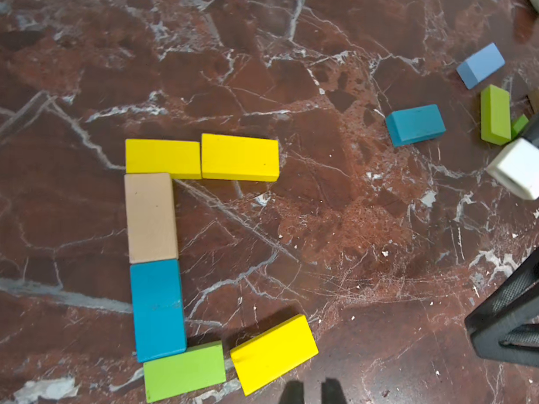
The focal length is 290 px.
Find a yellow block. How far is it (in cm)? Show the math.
Location: (281, 348)
Edge pixels: (237, 373), (312, 334)
Apparent size = √((312 - 237)² + (373 - 334)²) = 85 px
True size ≈ 6.0 cm
Distance = focal length × true size / apparent size = 290 × 6.0 / 85 = 20.5 cm
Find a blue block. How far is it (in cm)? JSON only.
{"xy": [156, 278], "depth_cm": 20.1}
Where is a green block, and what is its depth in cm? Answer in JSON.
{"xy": [185, 372], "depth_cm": 19.9}
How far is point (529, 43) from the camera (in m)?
0.410
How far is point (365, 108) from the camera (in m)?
0.301
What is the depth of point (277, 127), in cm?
26.6
